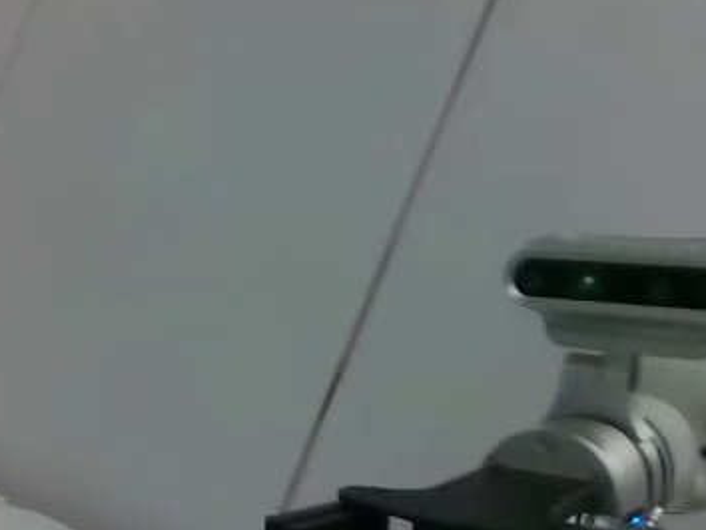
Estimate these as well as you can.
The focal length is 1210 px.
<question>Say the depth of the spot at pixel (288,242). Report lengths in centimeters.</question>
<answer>96.3 cm</answer>
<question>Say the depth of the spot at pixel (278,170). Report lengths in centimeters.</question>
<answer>97.5 cm</answer>
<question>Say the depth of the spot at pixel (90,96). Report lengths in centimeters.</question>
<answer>102.7 cm</answer>
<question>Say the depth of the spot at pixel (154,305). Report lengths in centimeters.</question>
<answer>98.1 cm</answer>
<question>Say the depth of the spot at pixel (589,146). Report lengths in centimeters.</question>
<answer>92.1 cm</answer>
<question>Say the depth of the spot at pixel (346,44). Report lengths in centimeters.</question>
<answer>98.0 cm</answer>
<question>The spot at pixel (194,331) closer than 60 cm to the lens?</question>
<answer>Nope</answer>
